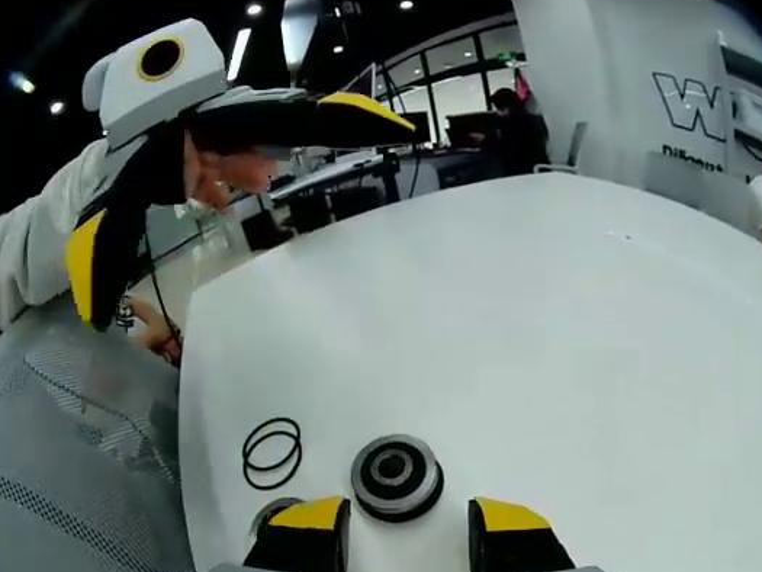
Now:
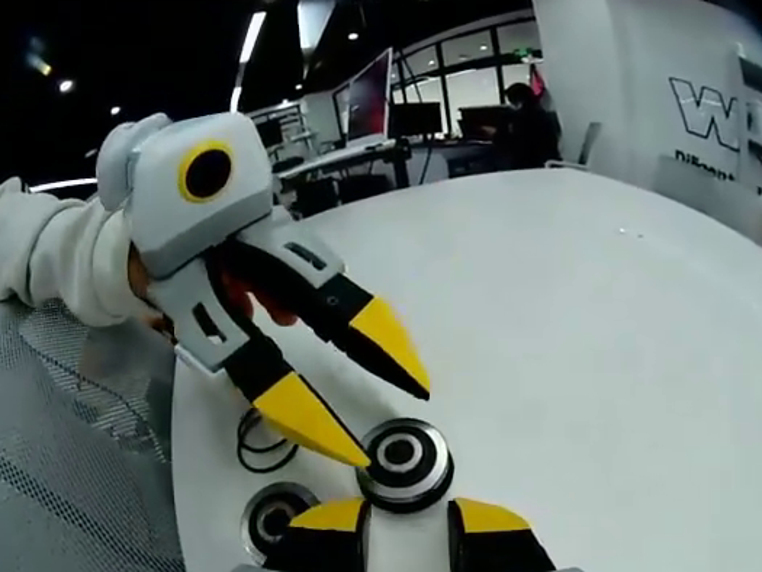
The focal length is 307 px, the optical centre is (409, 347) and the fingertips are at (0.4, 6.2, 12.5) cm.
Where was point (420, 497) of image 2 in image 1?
[412, 507]
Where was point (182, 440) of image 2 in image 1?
[189, 460]
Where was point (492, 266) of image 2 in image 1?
[481, 278]
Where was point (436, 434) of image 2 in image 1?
[426, 450]
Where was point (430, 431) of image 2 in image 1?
[420, 447]
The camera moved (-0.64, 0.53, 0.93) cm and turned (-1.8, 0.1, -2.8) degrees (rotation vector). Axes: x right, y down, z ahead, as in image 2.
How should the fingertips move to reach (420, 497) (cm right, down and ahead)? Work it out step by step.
Same point in image 1: (412, 507)
Lens distortion: too large to triangulate
Depth ≈ 11.5 cm
Right of the camera ≈ 0.4 cm
Down from the camera ≈ 6.1 cm
Offset = (right, down, depth) - fingertips = (0.4, 6.1, 11.5) - (0.4, 6.2, 12.5) = (0.0, -0.1, -1.0) cm
Between the fingers? yes
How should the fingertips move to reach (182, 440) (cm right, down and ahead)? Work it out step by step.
Same point in image 1: (189, 460)
Lens distortion: too large to triangulate
Depth ≈ 16.3 cm
Right of the camera ≈ -15.8 cm
Down from the camera ≈ 6.5 cm
Offset = (right, down, depth) - fingertips = (-15.8, 6.5, 16.3) - (0.4, 6.2, 12.5) = (-16.2, 0.3, 3.8) cm
Between the fingers? no
